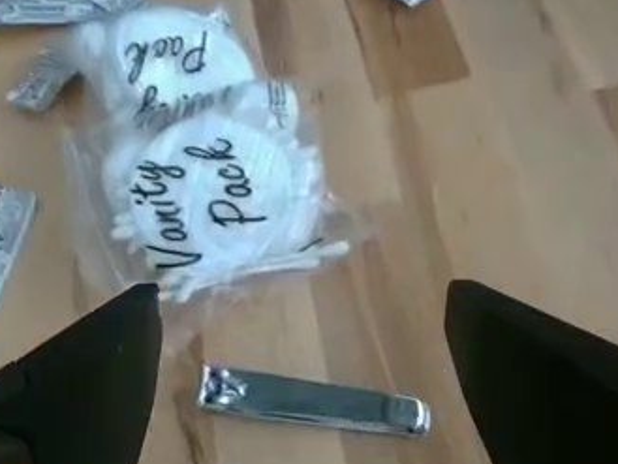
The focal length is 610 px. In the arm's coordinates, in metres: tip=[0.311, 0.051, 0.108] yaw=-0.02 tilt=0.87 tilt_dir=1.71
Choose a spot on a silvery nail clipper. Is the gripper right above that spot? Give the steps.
Silvery nail clipper: pixel (314, 402)
Spot straight below the gripper: (347, 408)
Gap right in the picture ≈ -0.011 m
Gap up in the picture ≈ 0.002 m
Picture right, in the arm's axes = (cos(yaw), sin(yaw)) = (cos(-0.02), sin(-0.02)) = (1.000, -0.020)
Picture up, in the arm's axes = (-sin(yaw), cos(yaw)) = (0.020, 1.000)
Move = gap right · picture right + gap up · picture up = -0.011 · (1.000, -0.020) + 0.002 · (0.020, 1.000) = (-0.011, 0.002) m
Target = tip + move = (0.311, 0.051) + (-0.011, 0.002) = (0.300, 0.053) m
Length of the move = √((-0.011)² + 0.002²) = 0.011 m
Lined up (within 0.02 m)? 0.011 < 0.02, so yes
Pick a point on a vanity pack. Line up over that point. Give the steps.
Vanity pack: pixel (209, 200)
Spot straight below the gripper: (347, 408)
Gap right in the picture ≈ -0.042 m
Gap up in the picture ≈ 0.066 m
Picture right, in the arm's axes = (cos(yaw), sin(yaw)) = (cos(-0.02), sin(-0.02)) = (1.000, -0.020)
Picture up, in the arm's axes = (-sin(yaw), cos(yaw)) = (0.020, 1.000)
Move = gap right · picture right + gap up · picture up = -0.042 · (1.000, -0.020) + 0.066 · (0.020, 1.000) = (-0.041, 0.067) m
Target = tip + move = (0.311, 0.051) + (-0.041, 0.067) = (0.270, 0.118) m
Length of the move = √((-0.041)² + 0.067²) = 0.079 m
Lined up to begin with (within 0.02 m)? 0.079 ≥ 0.02, so no
